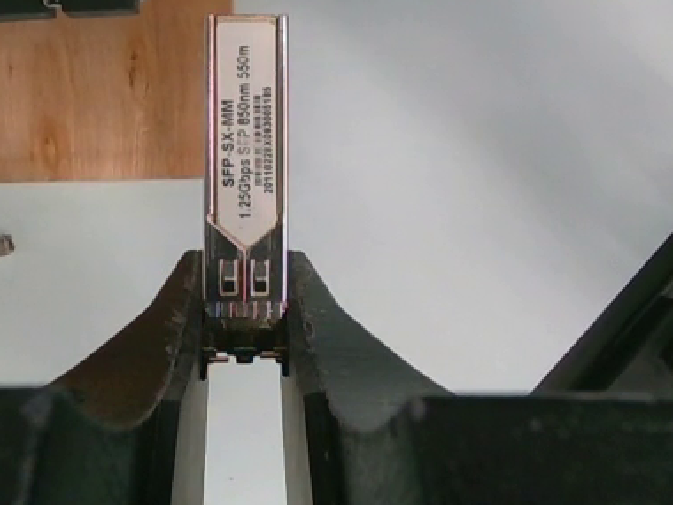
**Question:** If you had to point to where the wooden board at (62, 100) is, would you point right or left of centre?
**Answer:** Left

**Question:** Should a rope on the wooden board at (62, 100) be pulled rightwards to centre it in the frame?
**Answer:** Yes

